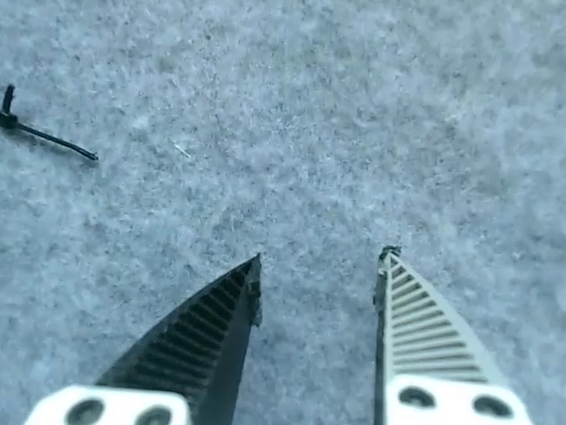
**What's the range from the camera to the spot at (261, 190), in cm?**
13.6 centimeters

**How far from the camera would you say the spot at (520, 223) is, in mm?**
131 millimeters

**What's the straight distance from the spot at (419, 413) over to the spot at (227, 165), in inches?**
3.6 inches

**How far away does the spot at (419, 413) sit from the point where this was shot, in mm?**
71 millimeters

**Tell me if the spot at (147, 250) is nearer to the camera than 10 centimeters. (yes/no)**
no

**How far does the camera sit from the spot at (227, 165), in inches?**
5.4 inches

